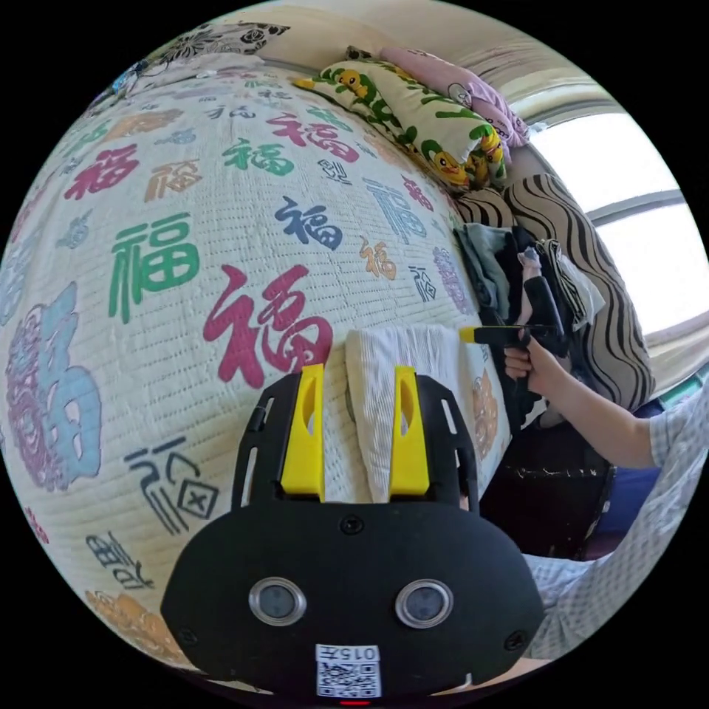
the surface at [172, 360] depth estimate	12.6 cm
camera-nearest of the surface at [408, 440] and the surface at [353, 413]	the surface at [408, 440]
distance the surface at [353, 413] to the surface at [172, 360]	17.5 cm
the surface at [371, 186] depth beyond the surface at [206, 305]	18.3 cm
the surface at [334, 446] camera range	19.1 cm
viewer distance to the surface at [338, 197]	26.8 cm
